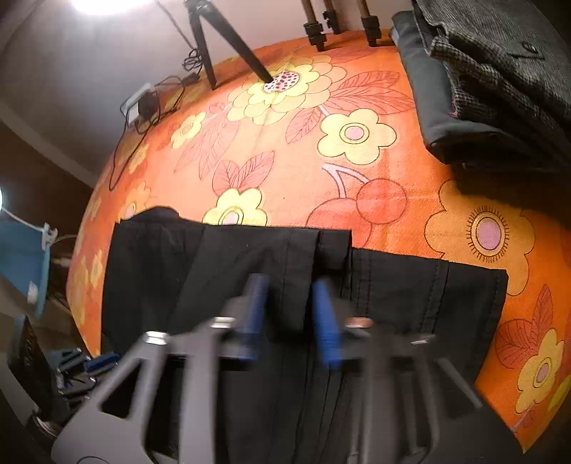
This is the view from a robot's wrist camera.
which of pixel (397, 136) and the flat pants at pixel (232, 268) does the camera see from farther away pixel (397, 136)
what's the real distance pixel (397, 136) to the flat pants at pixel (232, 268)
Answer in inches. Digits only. 6.5
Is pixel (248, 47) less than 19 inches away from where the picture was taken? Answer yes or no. Yes.
